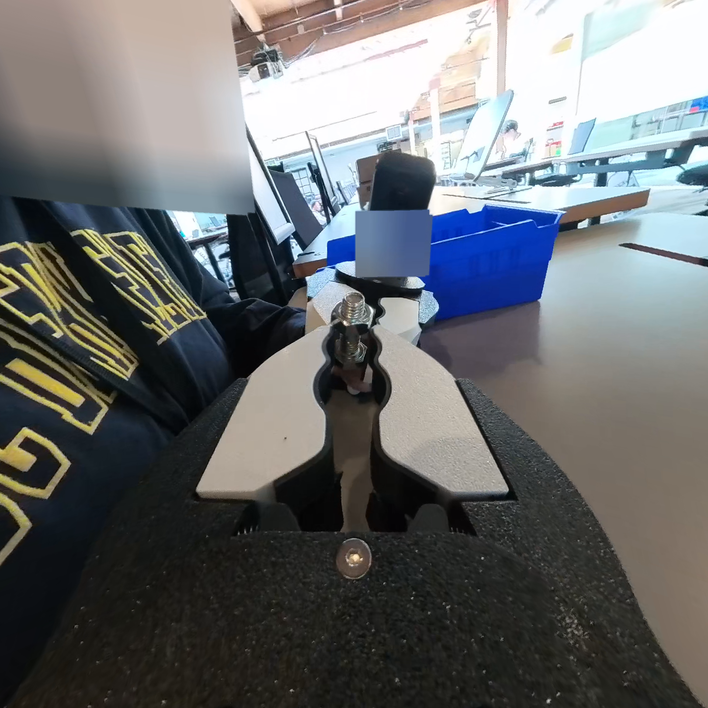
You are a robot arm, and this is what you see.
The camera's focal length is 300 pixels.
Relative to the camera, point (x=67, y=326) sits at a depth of 163 mm.
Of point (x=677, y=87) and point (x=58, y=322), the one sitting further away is point (x=677, y=87).
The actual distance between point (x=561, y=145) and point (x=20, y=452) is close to 6663 mm.
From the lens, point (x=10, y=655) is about 98 mm away.
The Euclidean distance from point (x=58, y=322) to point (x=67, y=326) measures 9 mm.
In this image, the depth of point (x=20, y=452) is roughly 117 mm.
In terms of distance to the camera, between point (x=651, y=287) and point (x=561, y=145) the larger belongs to point (x=561, y=145).
